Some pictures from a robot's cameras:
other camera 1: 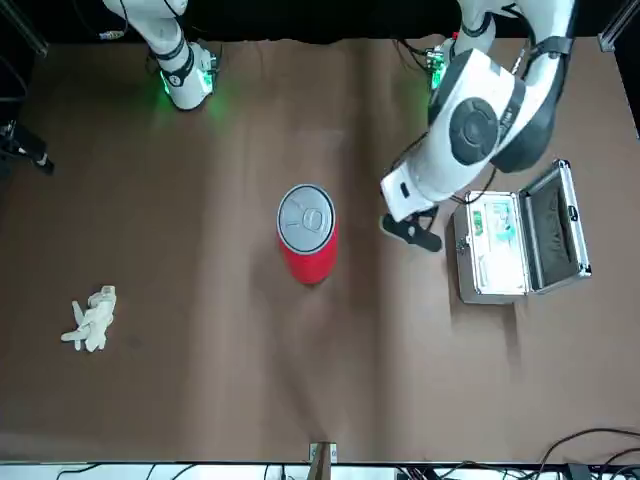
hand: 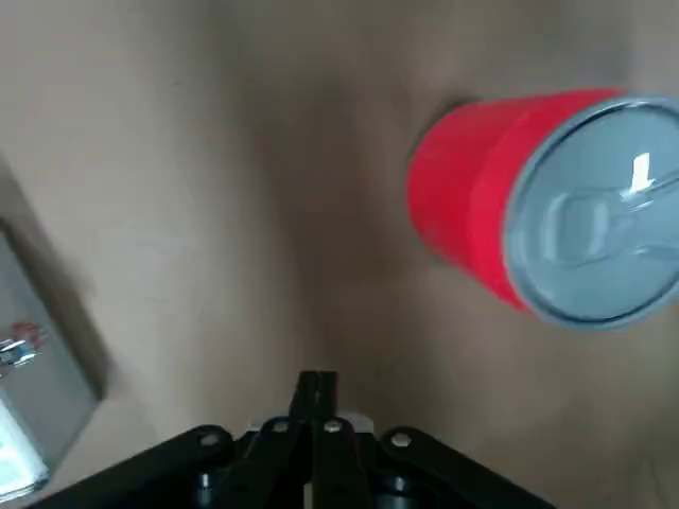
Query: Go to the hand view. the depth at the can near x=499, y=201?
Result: ~293 millimetres
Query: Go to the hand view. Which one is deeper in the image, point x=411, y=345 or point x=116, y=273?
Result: point x=411, y=345
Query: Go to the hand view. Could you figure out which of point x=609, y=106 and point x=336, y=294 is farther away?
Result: point x=336, y=294
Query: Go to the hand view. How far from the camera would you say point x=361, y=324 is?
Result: ~503 millimetres
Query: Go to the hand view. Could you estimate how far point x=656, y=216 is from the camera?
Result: ~296 millimetres
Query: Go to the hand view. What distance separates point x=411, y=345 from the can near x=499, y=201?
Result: ~274 millimetres
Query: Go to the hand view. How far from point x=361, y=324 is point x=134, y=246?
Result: ~271 millimetres
